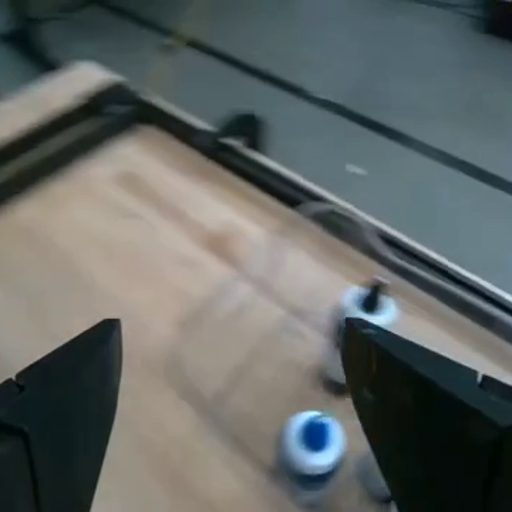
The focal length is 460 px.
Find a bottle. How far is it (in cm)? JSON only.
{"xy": [315, 440], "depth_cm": 26.6}
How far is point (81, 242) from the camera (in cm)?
45.1
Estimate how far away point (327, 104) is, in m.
2.081
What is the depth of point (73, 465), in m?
0.075
